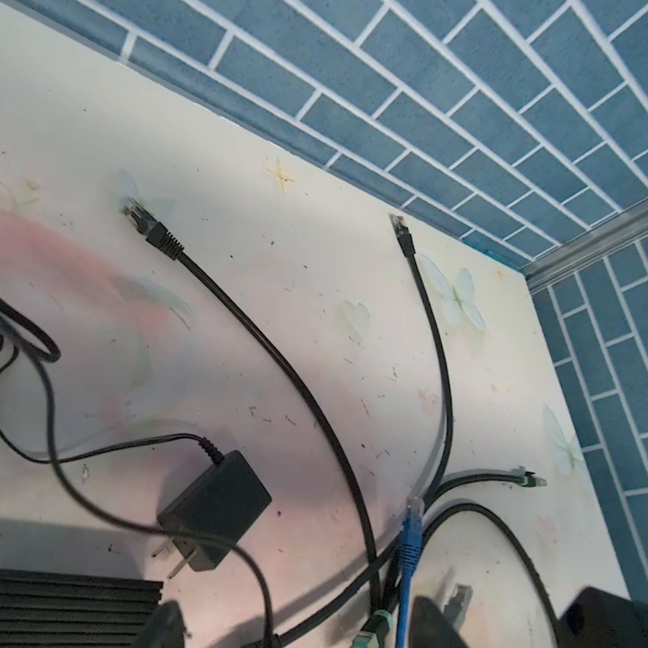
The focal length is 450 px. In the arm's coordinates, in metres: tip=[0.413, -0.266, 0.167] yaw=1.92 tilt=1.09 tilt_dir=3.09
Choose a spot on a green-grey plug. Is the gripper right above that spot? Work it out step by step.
Green-grey plug: at (362, 646)
Where the gripper would land: (96, 620)
Offset right in the picture ≈ 0.157 m
Offset up in the picture ≈ -0.013 m
Picture right, in the arm's axes = (cos(yaw), sin(yaw)) = (cos(1.92), sin(1.92)) = (-0.342, 0.940)
Picture up, in the arm's axes = (-sin(yaw), cos(yaw)) = (-0.940, -0.342)
Move = offset right × picture right + offset up × picture up = 0.157 × (-0.342, 0.940) + (-0.013) × (-0.940, -0.342) = (-0.041, 0.152) m
Target = tip + move = (0.413, -0.266) + (-0.041, 0.152) = (0.372, -0.114) m
Distance to move = √((-0.041)² + 0.152²) = 0.157 m
Lined up (within 0.02 m)? 0.157 ≥ 0.02, so no
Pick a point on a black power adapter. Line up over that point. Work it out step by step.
Black power adapter: at (214, 520)
Where the gripper would land: (96, 620)
Offset right in the picture ≈ 0.051 m
Offset up in the picture ≈ 0.042 m
Picture right, in the arm's axes = (cos(yaw), sin(yaw)) = (cos(1.92), sin(1.92)) = (-0.342, 0.940)
Picture up, in the arm's axes = (-sin(yaw), cos(yaw)) = (-0.940, -0.342)
Move = offset right × picture right + offset up × picture up = 0.051 × (-0.342, 0.940) + 0.042 × (-0.940, -0.342) = (-0.057, 0.034) m
Target = tip + move = (0.413, -0.266) + (-0.057, 0.034) = (0.356, -0.232) m
Distance to move = √((-0.057)² + 0.034²) = 0.066 m
Already lined up (within 0.02 m)? 0.066 ≥ 0.02, so no
